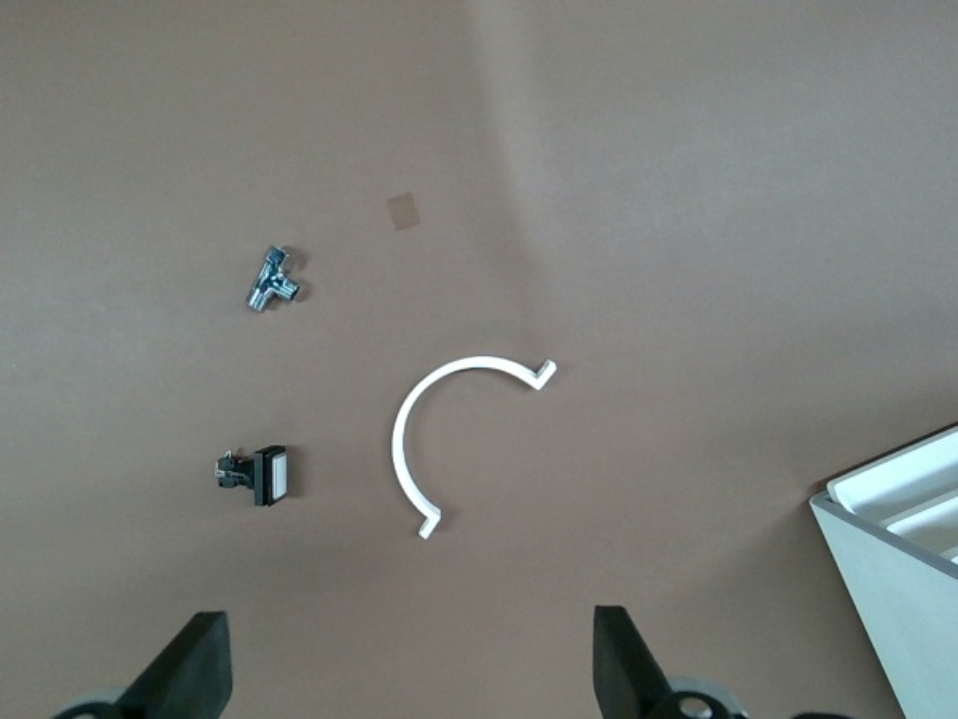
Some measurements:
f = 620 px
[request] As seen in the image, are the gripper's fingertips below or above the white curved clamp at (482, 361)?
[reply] Below.
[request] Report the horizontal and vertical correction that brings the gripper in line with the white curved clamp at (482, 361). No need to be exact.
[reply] Right 4 centimeters and up 5 centimeters.
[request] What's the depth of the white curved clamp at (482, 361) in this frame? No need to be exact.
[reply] Roughly 56 centimeters.
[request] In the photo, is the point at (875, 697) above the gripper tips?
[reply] No.
